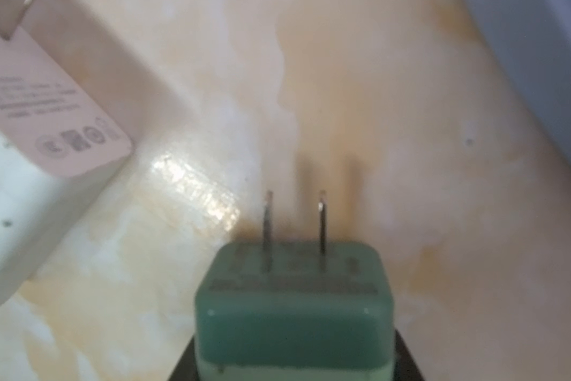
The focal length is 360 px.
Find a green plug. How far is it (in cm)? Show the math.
Location: (293, 304)
Opposite edges: (196, 330), (393, 330)
Size in pixels = 393 - 196 = 197 px
True size: about 3.9 cm
Depth = focal length * true size / size in pixels = 360 * 3.9 / 197 = 7.1 cm
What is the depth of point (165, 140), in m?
0.09
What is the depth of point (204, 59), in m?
0.09
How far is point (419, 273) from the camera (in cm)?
9.4
